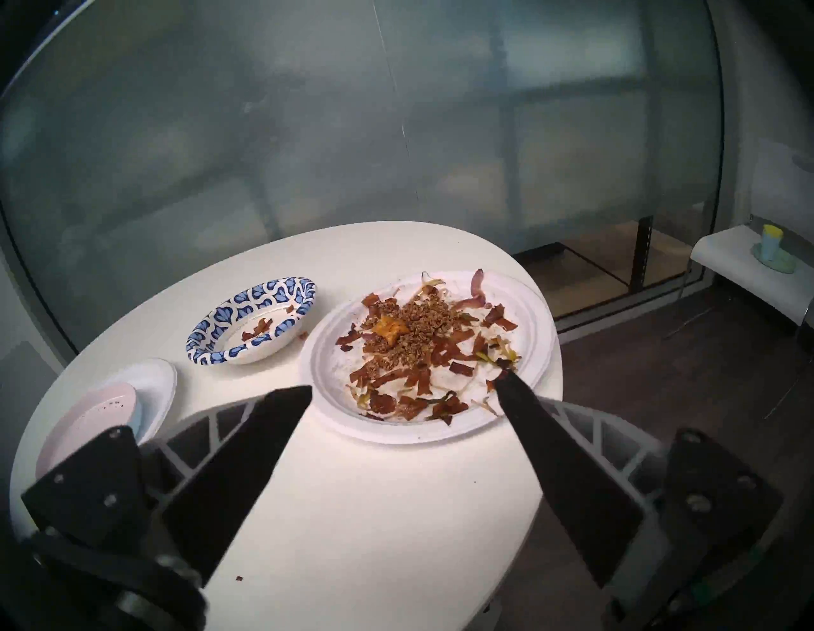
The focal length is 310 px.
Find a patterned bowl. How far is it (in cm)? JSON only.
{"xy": [284, 301], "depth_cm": 46.0}
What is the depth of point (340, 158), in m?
0.81
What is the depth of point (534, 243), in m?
1.05
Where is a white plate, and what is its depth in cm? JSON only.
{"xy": [326, 366], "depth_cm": 32.6}
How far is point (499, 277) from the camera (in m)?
0.36
